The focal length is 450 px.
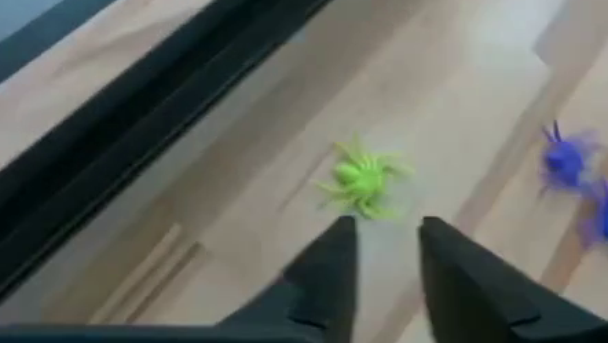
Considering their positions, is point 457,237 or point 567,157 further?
point 567,157

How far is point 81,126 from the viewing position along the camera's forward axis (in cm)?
12.5

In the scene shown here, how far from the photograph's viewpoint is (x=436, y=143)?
6.33 inches

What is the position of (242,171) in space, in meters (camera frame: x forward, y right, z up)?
(0.145, -0.019, 0.000)

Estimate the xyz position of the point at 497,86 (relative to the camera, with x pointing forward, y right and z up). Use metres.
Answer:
(0.171, 0.078, 0.034)

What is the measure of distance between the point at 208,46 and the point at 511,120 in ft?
0.384

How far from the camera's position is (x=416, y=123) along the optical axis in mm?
160

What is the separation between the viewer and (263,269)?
0.464 ft

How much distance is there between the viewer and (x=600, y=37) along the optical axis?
0.187m

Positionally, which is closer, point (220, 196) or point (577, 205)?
point (220, 196)

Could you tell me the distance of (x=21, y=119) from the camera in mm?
123

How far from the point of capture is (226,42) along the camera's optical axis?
0.139 meters

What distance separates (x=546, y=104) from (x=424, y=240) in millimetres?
119

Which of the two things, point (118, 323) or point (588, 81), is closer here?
point (118, 323)

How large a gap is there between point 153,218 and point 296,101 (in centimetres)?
5.8

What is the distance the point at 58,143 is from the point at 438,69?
12.7 cm

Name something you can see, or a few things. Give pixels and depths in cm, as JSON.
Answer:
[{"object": "bright green spider trinket", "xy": [363, 179], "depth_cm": 15.2}, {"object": "dark frame rail", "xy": [186, 91], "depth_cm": 13.5}]

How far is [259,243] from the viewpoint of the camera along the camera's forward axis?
0.142 meters
